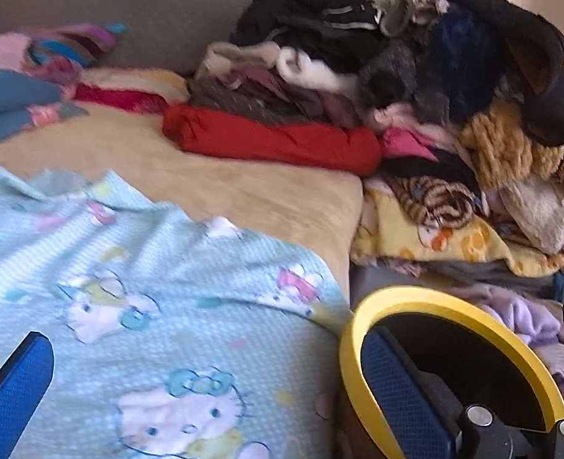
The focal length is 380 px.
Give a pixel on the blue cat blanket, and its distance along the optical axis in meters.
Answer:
(105, 309), 0.302 meters

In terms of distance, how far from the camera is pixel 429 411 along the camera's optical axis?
0.259 ft

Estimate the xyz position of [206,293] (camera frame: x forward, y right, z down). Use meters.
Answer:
(0.350, -0.071, 0.061)

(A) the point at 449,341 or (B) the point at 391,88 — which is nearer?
(A) the point at 449,341

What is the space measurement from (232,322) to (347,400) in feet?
0.41

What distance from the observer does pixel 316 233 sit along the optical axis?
1.875 feet

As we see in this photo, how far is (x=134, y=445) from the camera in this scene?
0.20 meters

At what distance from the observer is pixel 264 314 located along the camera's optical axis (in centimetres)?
35.2

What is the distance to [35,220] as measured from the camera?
0.37 m

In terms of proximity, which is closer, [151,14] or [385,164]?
[385,164]

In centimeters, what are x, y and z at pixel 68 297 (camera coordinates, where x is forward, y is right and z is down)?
(30.0, -19.2, 6.3)

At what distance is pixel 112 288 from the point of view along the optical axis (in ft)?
1.09

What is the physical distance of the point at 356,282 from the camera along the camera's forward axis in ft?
3.04

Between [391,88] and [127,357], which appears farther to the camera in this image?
[391,88]

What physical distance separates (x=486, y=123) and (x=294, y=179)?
498mm

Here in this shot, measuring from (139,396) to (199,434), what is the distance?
52 millimetres

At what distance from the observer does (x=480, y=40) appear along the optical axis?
0.78 m

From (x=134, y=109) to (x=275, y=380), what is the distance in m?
1.10
